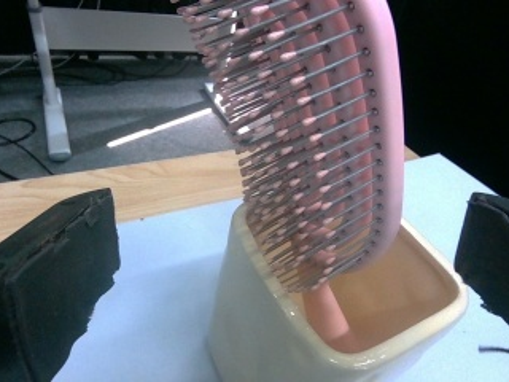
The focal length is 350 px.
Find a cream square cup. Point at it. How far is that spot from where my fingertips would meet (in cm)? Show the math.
Where the fingertips would meet: at (286, 211), depth ≈ 11.2 cm
Cream square cup: at (403, 296), depth ≈ 16.7 cm
Ahead = object depth - fingertip depth = 16.7 - 11.2 = 5.5 cm
Right of the fingertips ≈ 6.2 cm
Down from the fingertips ≈ 4.5 cm
Distance = √(ahead² + right² + down²) = √(5.5² + 6.2² + 4.5²) = 9.4 cm
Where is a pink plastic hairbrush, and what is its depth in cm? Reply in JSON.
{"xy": [299, 59], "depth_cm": 7.9}
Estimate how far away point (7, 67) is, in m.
1.55
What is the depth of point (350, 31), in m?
0.07
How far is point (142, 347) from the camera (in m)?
0.20
